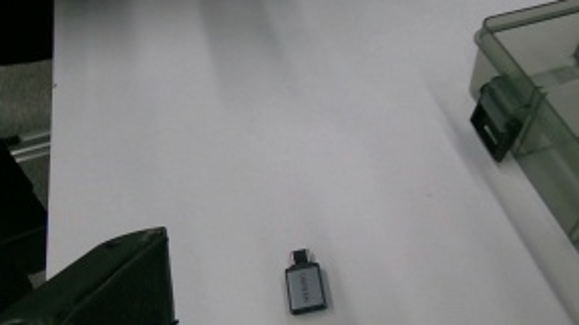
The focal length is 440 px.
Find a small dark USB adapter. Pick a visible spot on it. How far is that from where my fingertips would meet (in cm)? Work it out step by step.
Where the fingertips would meet: at (375, 233), depth ≈ 11.2 cm
Small dark USB adapter: at (304, 283), depth ≈ 17.4 cm
Ahead = object depth - fingertip depth = 17.4 - 11.2 = 6.2 cm
Right of the fingertips ≈ -2.3 cm
Down from the fingertips ≈ 2.4 cm
Total distance = √(ahead² + right² + down²) = √(6.2² + (-2.3)² + 2.4²) = 7.0 cm
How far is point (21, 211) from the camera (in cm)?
42.8
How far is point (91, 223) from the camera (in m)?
0.204
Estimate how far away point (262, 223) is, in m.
0.198
